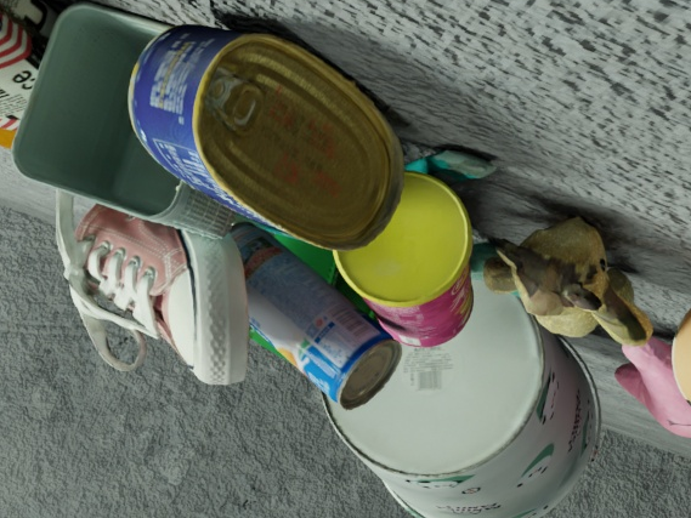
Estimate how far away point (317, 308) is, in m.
0.79
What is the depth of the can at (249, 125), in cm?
50.8
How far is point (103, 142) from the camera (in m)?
0.53
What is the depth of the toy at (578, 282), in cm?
64.9
